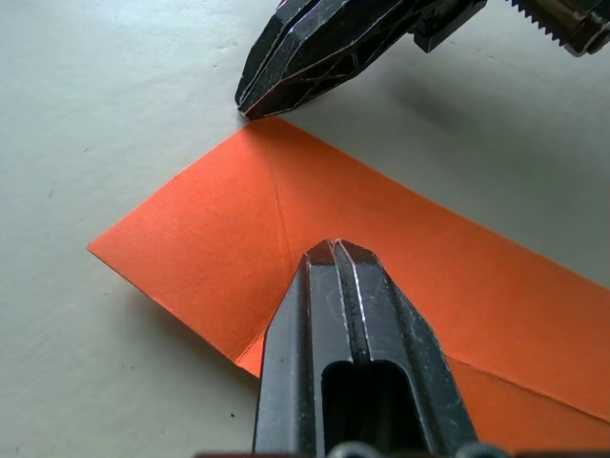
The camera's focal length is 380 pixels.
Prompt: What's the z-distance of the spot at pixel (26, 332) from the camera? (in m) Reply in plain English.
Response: Depth: 0.086 m.

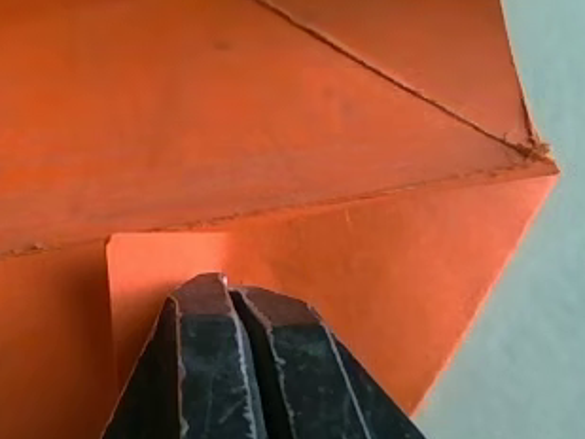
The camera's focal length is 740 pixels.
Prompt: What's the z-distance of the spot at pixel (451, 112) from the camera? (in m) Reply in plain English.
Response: Depth: 0.123 m.

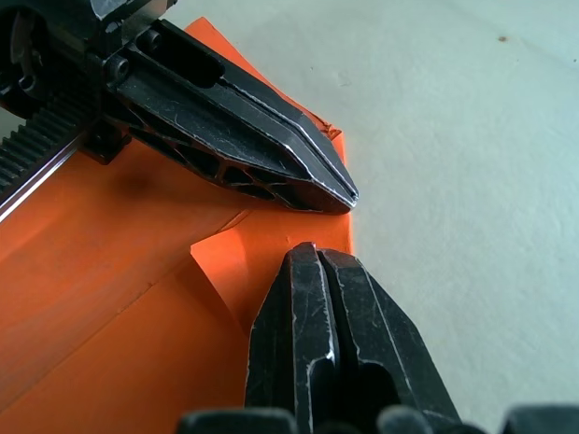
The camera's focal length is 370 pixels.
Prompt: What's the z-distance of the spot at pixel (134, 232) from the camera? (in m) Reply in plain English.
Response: Depth: 0.115 m.

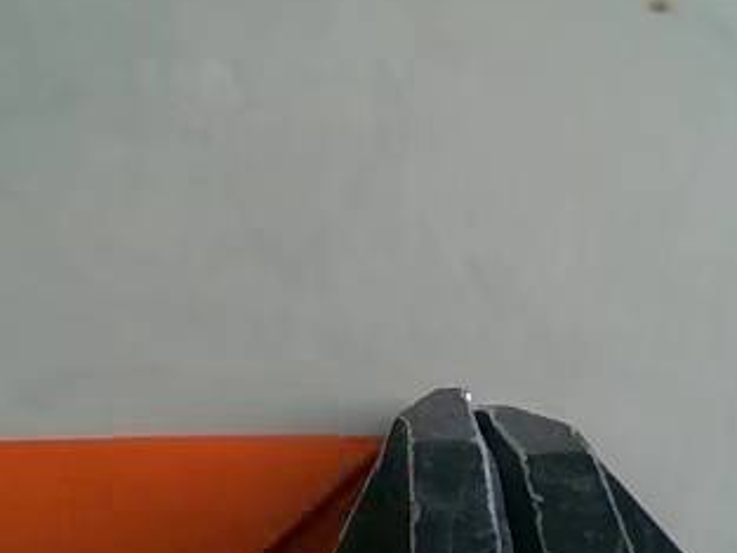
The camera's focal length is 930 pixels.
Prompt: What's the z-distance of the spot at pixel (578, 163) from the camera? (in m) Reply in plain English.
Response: Depth: 0.129 m.

